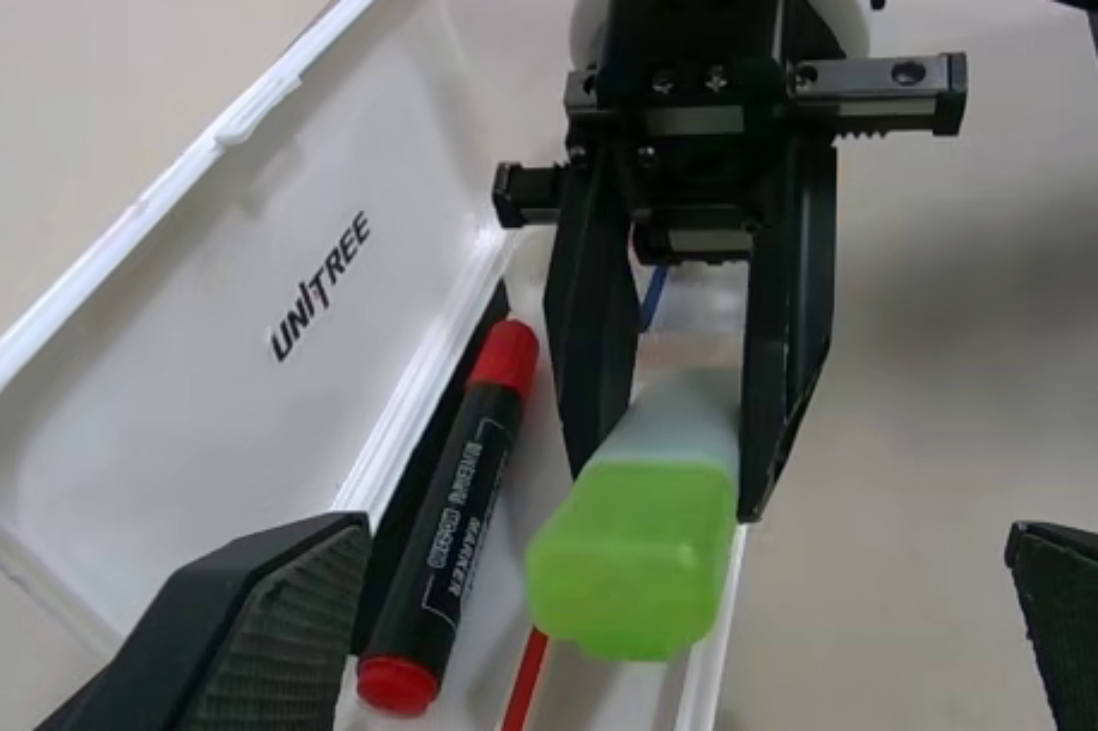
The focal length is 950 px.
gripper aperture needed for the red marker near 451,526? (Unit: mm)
The width of the red marker near 451,526 is 16mm.
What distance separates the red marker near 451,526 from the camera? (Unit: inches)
The estimated depth of the red marker near 451,526 from the camera is 8.3in.
